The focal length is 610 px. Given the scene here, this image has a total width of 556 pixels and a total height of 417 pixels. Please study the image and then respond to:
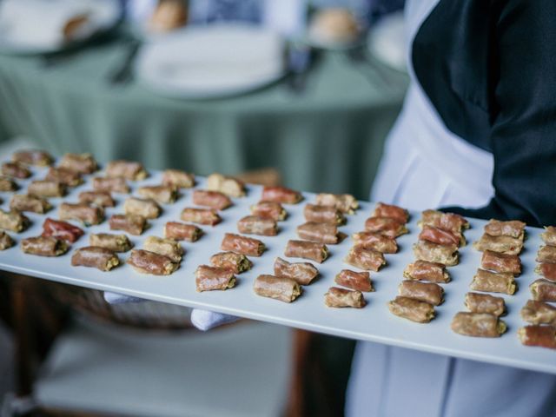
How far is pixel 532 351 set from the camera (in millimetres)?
704

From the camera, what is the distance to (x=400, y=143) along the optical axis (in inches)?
48.8

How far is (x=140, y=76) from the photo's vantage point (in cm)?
186

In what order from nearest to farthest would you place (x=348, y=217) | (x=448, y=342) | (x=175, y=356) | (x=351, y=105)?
(x=448, y=342), (x=348, y=217), (x=175, y=356), (x=351, y=105)

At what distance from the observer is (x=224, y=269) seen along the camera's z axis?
0.83 metres

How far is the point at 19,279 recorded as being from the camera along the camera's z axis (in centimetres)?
144

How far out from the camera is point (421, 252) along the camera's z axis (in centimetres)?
87

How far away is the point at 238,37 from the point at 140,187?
1112 millimetres

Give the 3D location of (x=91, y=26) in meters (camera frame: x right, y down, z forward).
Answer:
(-0.67, -0.65, 2.16)

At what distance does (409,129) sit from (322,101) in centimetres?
58

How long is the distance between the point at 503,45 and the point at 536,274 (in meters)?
0.31

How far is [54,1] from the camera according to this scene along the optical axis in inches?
92.7

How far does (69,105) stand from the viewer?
1894 millimetres

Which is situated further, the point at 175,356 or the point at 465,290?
the point at 175,356

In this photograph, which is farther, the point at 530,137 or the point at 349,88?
the point at 349,88

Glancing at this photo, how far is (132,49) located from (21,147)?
0.52 m

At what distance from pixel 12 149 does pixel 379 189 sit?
1.35 metres

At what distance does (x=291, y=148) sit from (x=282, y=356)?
656mm

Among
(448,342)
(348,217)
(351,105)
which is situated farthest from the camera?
(351,105)

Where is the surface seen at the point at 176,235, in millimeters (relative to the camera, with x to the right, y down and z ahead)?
(-155, 42, 928)

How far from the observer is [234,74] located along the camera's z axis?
6.12 feet

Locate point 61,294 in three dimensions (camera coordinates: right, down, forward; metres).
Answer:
(-0.48, 0.19, 1.34)

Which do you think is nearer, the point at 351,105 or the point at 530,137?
the point at 530,137
